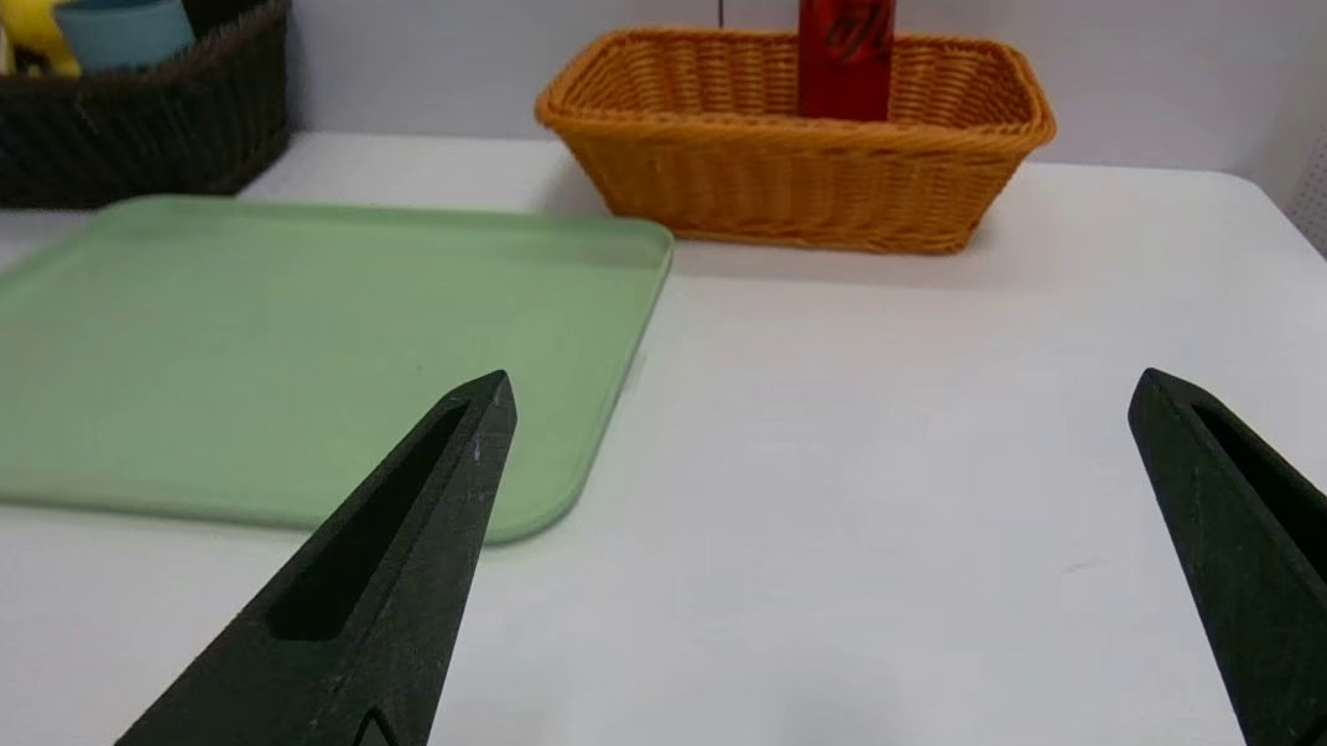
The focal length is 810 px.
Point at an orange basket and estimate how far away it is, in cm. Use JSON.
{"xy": [670, 93], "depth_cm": 57.9}
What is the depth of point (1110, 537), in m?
0.317
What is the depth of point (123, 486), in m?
0.322
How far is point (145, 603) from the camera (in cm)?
28.5
